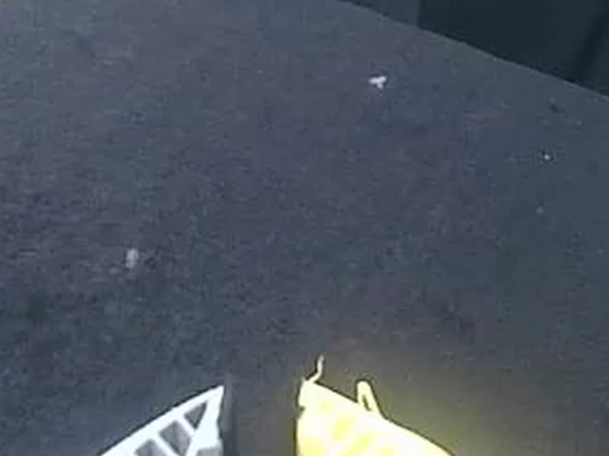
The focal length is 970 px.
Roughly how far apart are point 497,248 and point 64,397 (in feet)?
0.596

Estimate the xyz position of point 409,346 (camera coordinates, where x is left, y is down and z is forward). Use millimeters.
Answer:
(-37, 41, 336)

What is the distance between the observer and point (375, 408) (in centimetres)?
31.2

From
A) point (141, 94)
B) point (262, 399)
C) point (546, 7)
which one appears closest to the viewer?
point (262, 399)

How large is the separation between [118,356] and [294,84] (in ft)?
0.632

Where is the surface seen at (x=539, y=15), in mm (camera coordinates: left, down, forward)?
(-165, -148, 677)

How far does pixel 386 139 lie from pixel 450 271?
0.088m

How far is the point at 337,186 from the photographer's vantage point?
402mm

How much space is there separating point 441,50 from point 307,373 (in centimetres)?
24.9

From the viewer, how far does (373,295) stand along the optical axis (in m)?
0.354

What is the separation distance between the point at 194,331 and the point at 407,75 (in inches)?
8.36

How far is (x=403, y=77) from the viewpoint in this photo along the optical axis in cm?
48.1

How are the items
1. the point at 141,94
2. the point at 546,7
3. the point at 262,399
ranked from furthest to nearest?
the point at 546,7, the point at 141,94, the point at 262,399

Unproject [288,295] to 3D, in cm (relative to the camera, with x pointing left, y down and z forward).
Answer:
(0.6, 2.4, 34.7)

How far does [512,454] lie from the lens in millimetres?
305

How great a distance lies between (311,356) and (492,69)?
239mm

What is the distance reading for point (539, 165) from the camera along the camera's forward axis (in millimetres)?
440

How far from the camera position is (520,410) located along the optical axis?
321mm

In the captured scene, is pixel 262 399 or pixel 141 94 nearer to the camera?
pixel 262 399

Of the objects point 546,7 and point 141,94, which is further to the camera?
point 546,7

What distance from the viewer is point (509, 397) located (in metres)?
0.325

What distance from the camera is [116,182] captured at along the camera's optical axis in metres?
0.380
